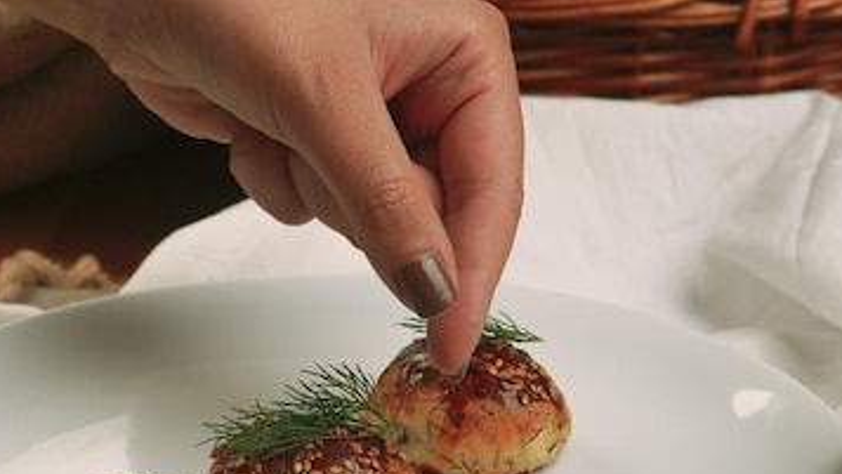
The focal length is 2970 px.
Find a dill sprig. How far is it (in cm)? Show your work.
Pixel: (303, 413)
Endpoints: (206, 439), (373, 395)
Size in pixels = √((373 - 206)² + (439 - 395)²) = 173 px
Actual size ≈ 4.7 cm
Distance = focal length × actual size / size in pixels = 2970 × 4.7 / 173 = 80.7 cm
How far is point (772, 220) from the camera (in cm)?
94.7
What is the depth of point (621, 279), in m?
0.97
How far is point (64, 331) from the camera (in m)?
0.86
